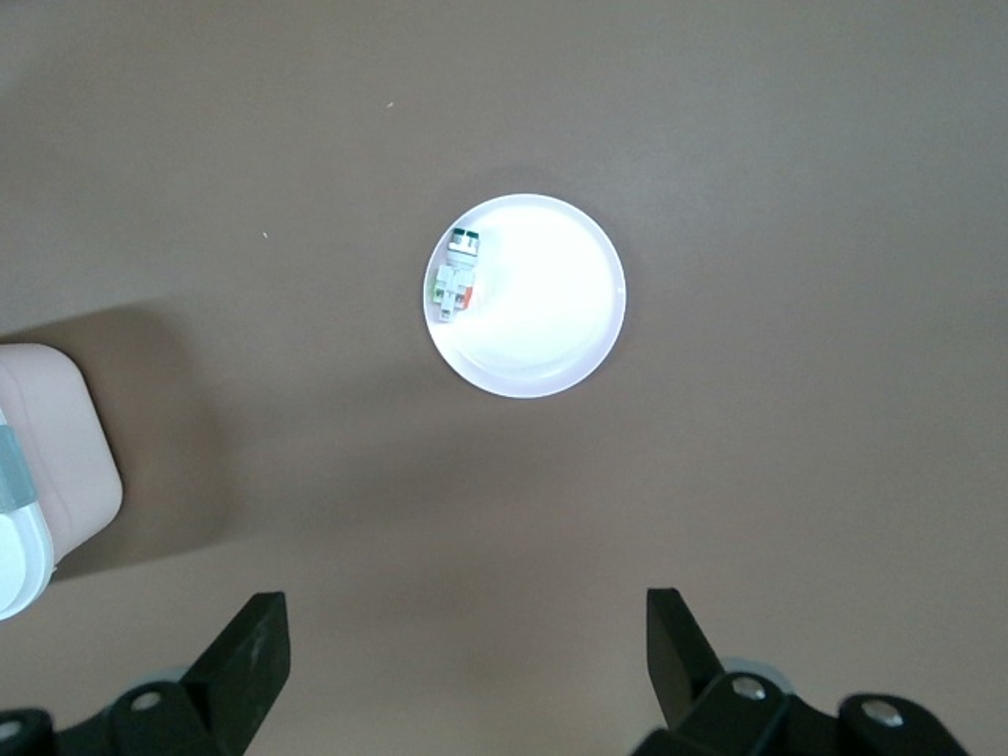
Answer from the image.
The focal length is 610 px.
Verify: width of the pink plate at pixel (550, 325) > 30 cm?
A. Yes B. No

B

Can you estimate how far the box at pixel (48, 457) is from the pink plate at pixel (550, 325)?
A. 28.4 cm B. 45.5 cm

B

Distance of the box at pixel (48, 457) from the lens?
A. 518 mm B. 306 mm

A

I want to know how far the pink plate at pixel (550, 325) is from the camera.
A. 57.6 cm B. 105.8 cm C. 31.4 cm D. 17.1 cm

A

